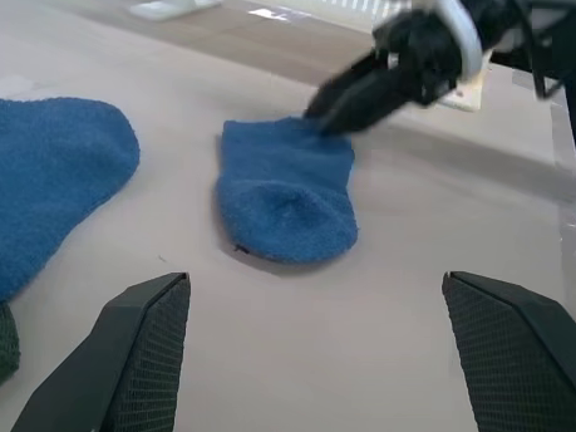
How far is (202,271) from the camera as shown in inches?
8.43

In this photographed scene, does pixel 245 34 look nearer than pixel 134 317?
No

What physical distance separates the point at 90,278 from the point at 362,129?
20.5 centimetres

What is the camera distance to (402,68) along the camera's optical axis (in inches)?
12.38

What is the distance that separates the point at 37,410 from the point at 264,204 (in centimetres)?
19.9

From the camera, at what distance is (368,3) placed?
17.52 inches

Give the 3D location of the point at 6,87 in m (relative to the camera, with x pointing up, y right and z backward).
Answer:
(0.088, -0.192, -0.334)

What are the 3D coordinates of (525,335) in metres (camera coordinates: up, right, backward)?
(-0.018, 0.035, -0.073)

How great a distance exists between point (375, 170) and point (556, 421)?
272 millimetres

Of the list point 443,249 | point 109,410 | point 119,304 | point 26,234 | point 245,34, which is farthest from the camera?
point 245,34

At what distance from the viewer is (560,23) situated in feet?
1.056

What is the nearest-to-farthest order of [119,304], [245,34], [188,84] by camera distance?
[119,304] < [188,84] < [245,34]

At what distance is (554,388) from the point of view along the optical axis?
6.5cm

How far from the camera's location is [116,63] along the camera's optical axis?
1.348 feet

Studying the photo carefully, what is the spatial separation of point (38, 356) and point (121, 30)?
16.18 inches

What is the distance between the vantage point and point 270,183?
26.3cm

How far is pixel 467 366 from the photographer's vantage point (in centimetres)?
9.4

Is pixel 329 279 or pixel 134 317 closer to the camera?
pixel 134 317

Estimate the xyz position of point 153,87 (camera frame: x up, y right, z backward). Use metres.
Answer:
(0.098, -0.103, -0.382)

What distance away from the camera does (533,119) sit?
491 mm

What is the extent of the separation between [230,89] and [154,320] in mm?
351

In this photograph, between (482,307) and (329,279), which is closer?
(482,307)

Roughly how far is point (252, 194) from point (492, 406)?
18.8 centimetres
